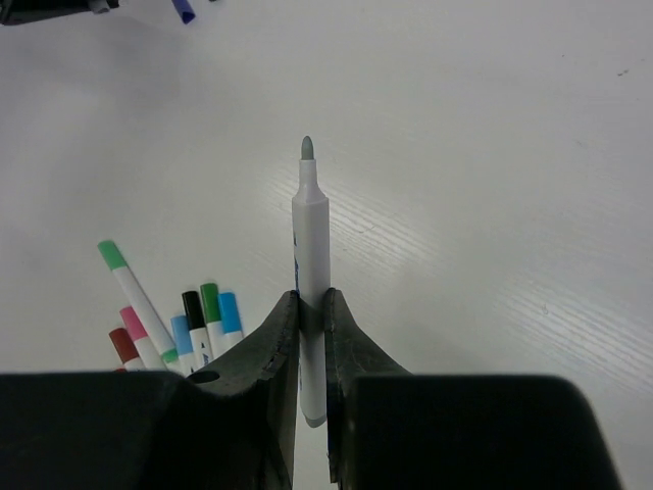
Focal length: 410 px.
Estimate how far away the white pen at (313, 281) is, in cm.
14.5
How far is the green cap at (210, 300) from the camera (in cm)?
32.4
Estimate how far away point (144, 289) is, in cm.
33.1
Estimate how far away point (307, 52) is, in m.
0.315
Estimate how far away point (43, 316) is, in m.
0.360
